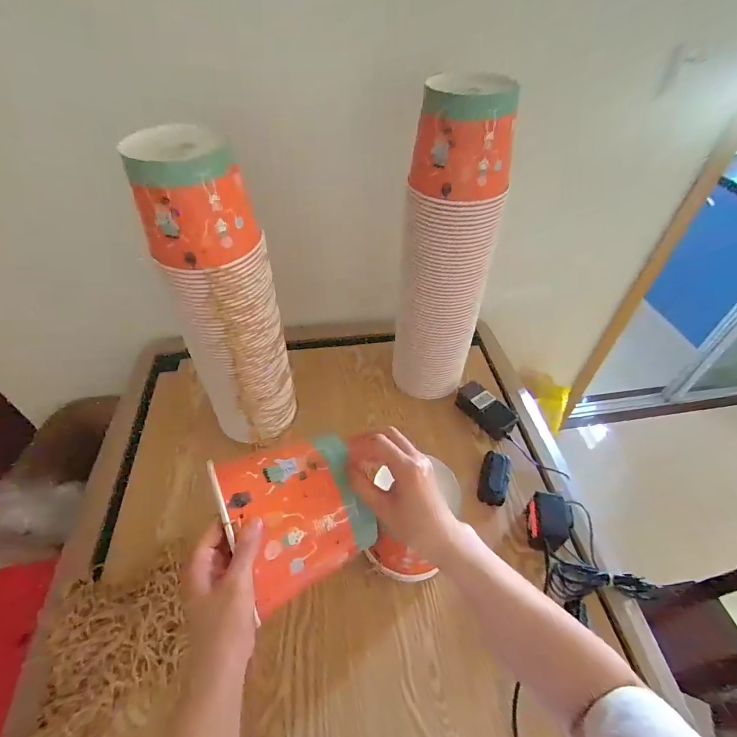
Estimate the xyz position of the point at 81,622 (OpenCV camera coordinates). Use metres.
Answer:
(-0.404, 0.357, 0.566)

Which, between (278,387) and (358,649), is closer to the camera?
(358,649)

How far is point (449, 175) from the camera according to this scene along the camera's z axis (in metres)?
0.576

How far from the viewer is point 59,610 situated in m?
0.569

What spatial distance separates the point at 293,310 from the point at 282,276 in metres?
0.081

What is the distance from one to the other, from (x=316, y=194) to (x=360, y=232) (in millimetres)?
124

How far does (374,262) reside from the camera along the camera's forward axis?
900 mm

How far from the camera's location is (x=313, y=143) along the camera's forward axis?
2.772 feet

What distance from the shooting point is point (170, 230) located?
49.1 centimetres

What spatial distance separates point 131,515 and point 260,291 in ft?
1.569

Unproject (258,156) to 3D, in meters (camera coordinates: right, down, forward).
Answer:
(-0.232, -0.446, 0.847)

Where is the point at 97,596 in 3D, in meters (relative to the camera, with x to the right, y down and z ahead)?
(-0.405, 0.341, 0.602)

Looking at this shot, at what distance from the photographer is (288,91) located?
2.642ft

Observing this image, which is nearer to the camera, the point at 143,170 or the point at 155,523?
the point at 143,170

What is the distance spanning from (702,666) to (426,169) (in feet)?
4.205

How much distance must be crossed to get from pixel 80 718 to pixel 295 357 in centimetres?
69.3

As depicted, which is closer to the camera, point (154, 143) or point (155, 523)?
point (154, 143)

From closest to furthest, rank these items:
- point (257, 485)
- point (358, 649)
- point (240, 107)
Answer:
point (257, 485)
point (358, 649)
point (240, 107)

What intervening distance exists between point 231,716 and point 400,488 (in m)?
0.208

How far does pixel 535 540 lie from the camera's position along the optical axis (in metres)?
0.672

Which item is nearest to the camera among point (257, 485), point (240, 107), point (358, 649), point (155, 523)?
point (257, 485)

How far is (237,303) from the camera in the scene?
56.8 centimetres

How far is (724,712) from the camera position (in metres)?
0.925
